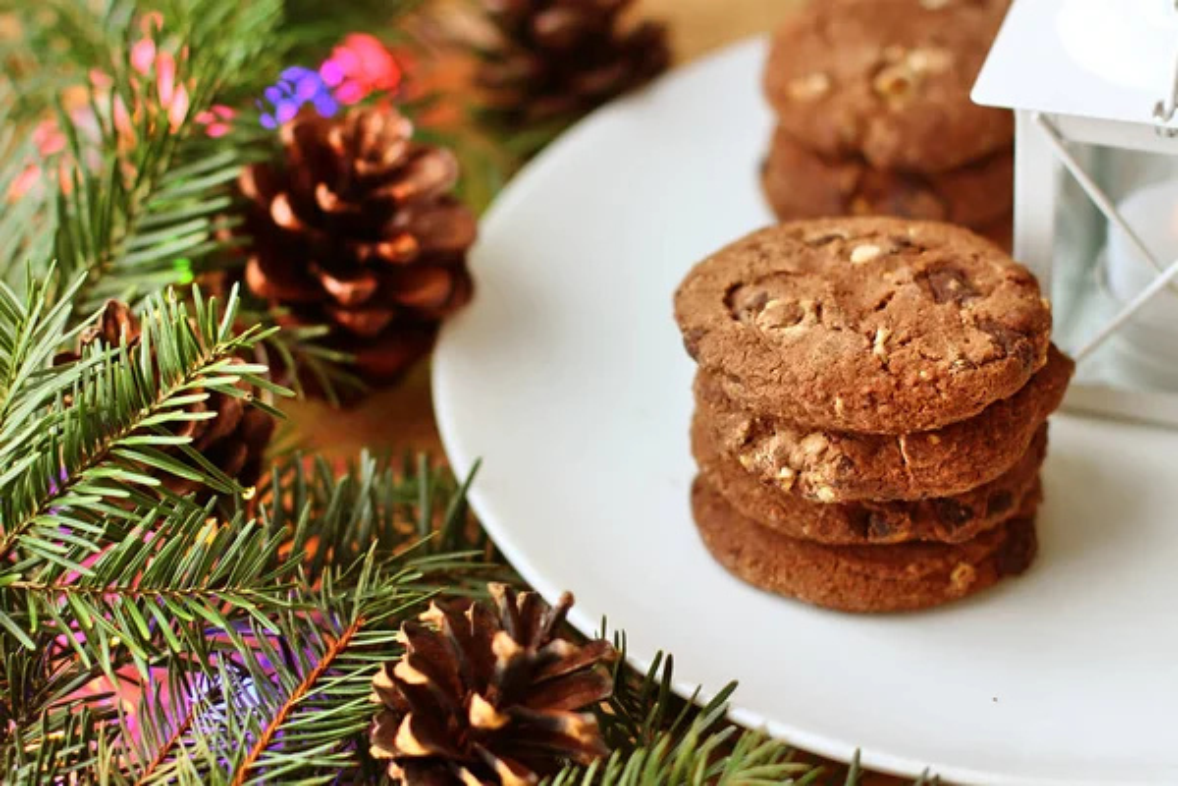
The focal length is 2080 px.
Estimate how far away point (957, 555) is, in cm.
39.1
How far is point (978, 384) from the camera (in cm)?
36.4
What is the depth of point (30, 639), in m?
0.337
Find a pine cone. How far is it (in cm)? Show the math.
Location: (360, 236)
Edge pixels: (313, 112), (409, 364)
Apparent span = √((409 - 313)² + (364 - 112)²) = 270 px
Real span ≈ 5.7 cm
Depth = focal length · real span / apparent span = 2080 · 5.7 / 270 = 43.9 cm
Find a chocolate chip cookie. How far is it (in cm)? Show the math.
Location: (864, 325)
Edge pixels: (676, 317), (1049, 329)
Apparent span = √((1049 - 676)² + (329 - 317)²) = 373 px
Real span ≈ 6.8 cm
Depth = focal length · real span / apparent span = 2080 · 6.8 / 373 = 37.9 cm
